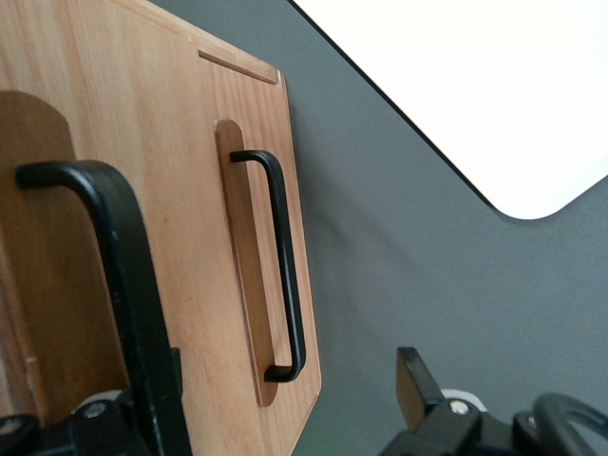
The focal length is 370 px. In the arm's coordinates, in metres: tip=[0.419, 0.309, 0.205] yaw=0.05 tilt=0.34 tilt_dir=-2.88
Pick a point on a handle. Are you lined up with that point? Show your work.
Handle: at (279, 374)
Going straight down, the gripper lands at: (373, 238)
Error right in the picture ≈ -0.045 m
Error up in the picture ≈ -0.076 m
Picture right, in the arm's axes = (cos(yaw), sin(yaw)) = (cos(0.05), sin(0.05)) = (0.999, 0.050)
Picture up, in the arm's axes = (-sin(yaw), cos(yaw)) = (-0.050, 0.999)
Move = error right × picture right + error up × picture up = -0.045 × (0.999, 0.050) + (-0.076) × (-0.050, 0.999) = (-0.041, -0.078) m
New position = tip + move = (0.419, 0.309) + (-0.041, -0.078) = (0.378, 0.231) m
Length of the move = √((-0.041)² + (-0.078)²) = 0.088 m
Lined up (within 0.02 m)? 0.088 ≥ 0.02, so no
